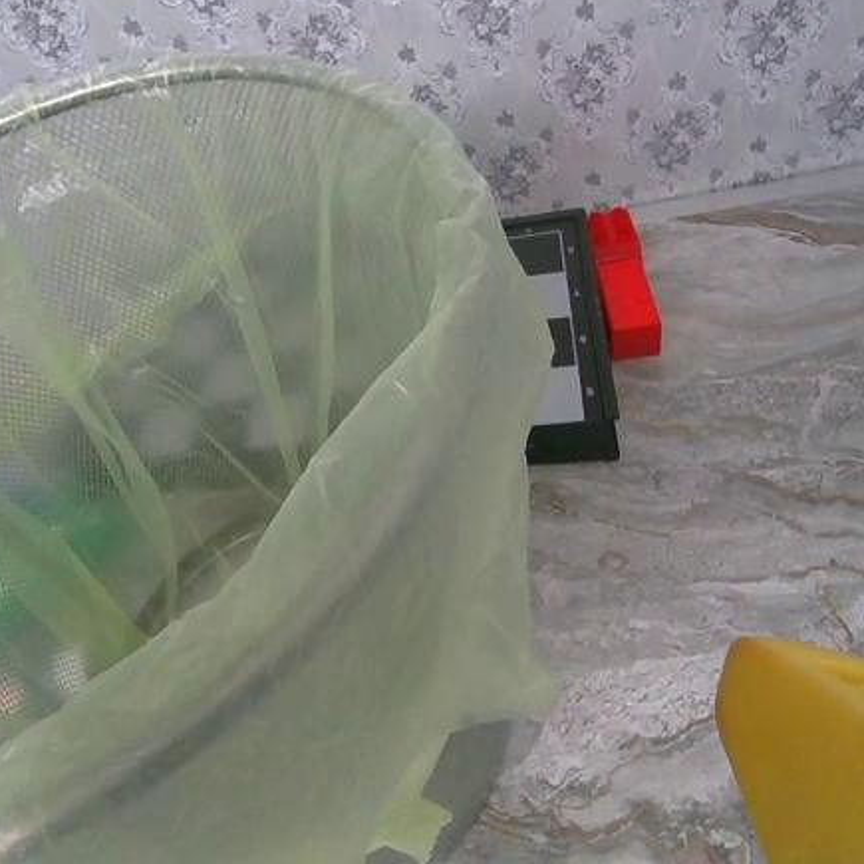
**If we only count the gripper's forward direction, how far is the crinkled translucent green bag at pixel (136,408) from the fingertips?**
Approximately 279 millimeters

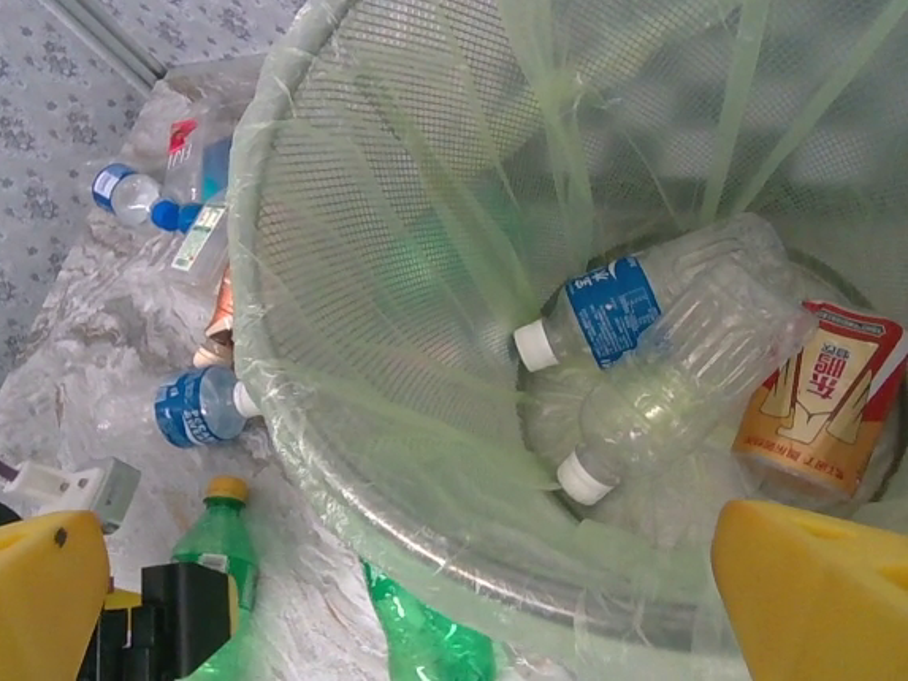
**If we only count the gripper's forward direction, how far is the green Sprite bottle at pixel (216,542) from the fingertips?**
Approximately 252 millimeters

